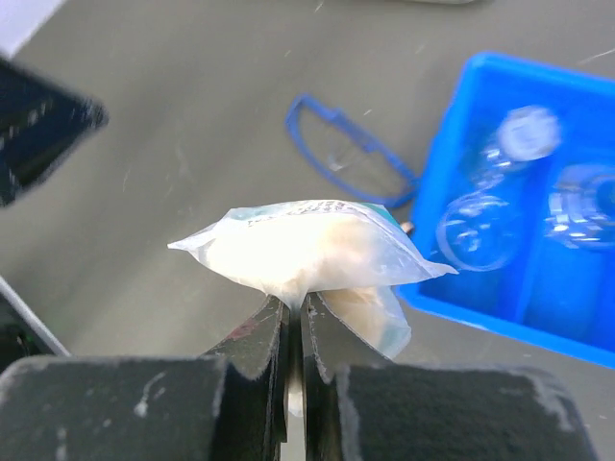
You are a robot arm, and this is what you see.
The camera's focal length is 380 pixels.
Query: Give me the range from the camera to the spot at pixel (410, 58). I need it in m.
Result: approx. 0.373 m
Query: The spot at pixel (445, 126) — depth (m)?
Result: approx. 0.309 m
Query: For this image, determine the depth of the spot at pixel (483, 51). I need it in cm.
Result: approx. 36.7 cm
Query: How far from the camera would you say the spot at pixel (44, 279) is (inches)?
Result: approx. 15.0 in
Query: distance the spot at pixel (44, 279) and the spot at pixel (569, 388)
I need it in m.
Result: approx. 0.508 m
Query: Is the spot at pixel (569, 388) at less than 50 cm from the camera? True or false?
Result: true
